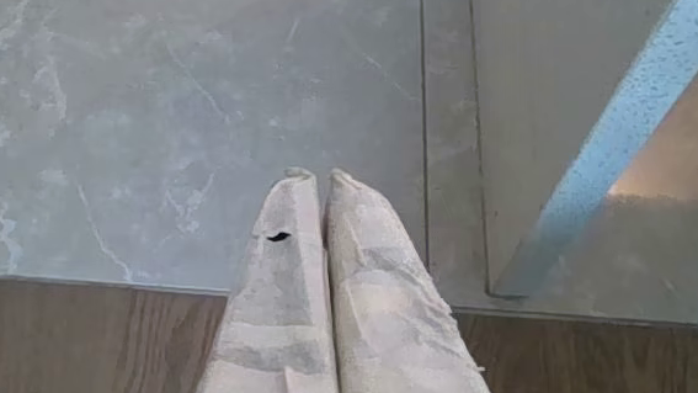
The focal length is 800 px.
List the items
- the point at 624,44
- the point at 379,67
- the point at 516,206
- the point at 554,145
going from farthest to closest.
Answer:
the point at 379,67, the point at 516,206, the point at 554,145, the point at 624,44

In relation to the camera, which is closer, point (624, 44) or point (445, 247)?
point (624, 44)

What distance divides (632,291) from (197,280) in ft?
1.44

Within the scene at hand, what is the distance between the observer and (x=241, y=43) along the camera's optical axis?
96.4 cm

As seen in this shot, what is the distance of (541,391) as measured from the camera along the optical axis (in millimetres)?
783

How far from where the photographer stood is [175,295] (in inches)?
31.07

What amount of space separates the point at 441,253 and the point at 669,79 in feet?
1.17

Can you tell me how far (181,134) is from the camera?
0.89 m

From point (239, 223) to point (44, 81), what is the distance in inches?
11.69

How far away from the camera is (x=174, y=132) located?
88.8 cm

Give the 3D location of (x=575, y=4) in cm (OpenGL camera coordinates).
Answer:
(16.7, 14.4, -64.0)

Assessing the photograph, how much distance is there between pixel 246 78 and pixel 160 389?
384 millimetres

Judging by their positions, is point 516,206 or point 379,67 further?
point 379,67

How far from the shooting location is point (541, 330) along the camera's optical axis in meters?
0.81

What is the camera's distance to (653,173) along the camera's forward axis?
3.034 feet

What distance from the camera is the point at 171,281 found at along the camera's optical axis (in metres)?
0.80

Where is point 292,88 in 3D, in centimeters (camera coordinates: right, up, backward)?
(-7.0, 12.5, -93.9)

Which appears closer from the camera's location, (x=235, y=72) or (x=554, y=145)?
(x=554, y=145)

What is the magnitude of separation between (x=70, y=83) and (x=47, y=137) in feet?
0.26

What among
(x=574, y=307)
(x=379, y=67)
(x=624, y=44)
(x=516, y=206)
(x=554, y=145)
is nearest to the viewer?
(x=624, y=44)

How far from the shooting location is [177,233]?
82.3cm

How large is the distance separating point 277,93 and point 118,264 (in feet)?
0.91

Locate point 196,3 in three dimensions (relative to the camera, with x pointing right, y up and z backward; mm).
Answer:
(-193, 240, -992)
